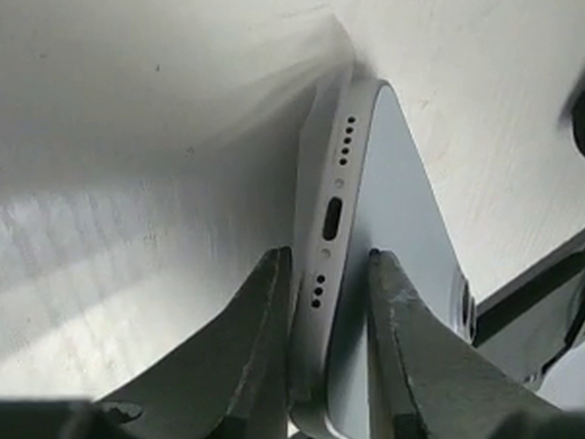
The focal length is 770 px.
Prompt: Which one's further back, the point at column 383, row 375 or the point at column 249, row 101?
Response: the point at column 249, row 101

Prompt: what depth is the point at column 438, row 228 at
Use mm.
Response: ~194 mm

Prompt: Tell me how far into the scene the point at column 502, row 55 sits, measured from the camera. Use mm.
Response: ~177 mm

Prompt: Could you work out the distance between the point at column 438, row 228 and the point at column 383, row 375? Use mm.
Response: ~109 mm

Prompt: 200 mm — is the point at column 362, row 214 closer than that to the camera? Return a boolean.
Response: true

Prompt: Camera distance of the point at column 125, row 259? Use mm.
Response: ~150 mm

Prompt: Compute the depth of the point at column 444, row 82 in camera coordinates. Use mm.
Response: ~171 mm

